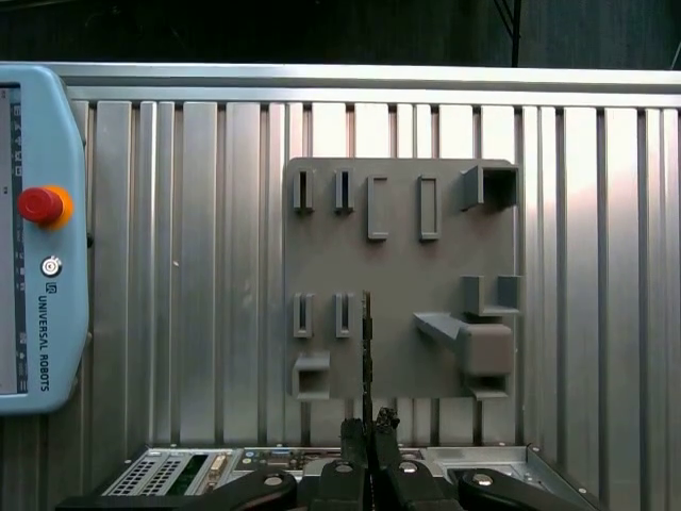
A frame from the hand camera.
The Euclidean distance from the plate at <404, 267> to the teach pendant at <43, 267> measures 30.7 centimeters.
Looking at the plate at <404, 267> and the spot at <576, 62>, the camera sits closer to the plate at <404, 267>.
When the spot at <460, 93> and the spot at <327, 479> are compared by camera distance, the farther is the spot at <460, 93>.
